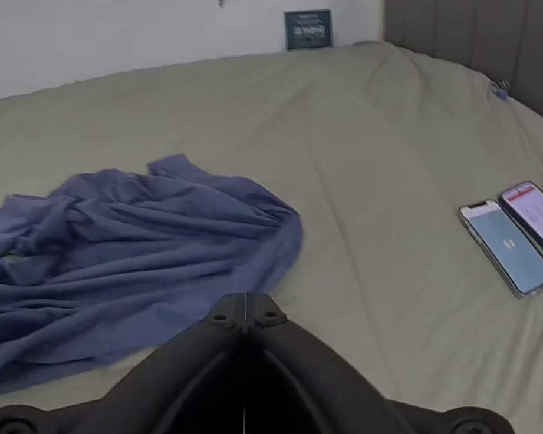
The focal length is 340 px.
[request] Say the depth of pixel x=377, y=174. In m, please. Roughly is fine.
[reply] 0.46 m
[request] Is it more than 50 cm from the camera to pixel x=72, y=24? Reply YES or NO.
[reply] YES
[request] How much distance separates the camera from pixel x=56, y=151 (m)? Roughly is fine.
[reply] 0.54 m
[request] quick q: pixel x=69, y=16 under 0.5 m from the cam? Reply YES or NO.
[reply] NO
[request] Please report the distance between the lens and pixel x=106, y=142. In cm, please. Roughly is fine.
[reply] 55 cm
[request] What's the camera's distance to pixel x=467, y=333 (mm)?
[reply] 279 mm
